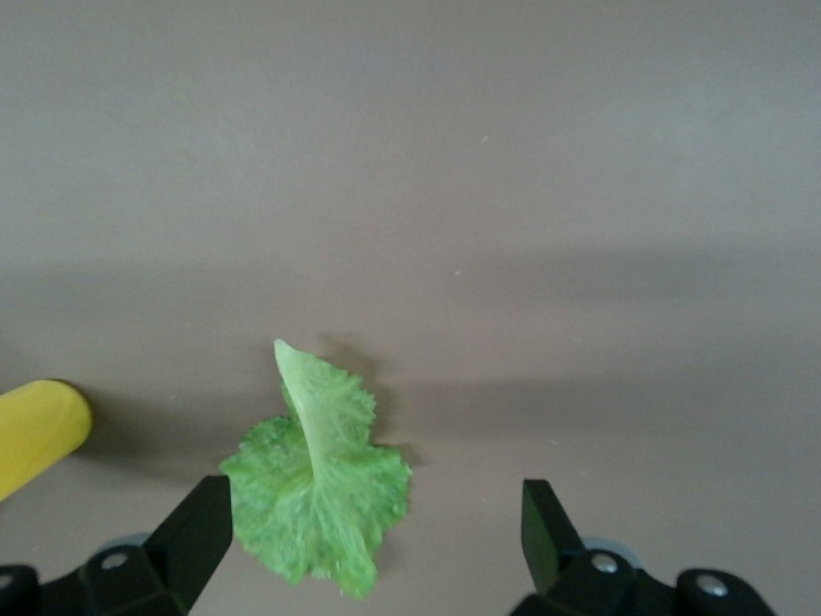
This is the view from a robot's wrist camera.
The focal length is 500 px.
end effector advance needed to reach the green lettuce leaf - 121 mm
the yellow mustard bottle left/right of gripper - Left
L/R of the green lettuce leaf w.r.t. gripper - Left
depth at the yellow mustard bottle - 266 mm
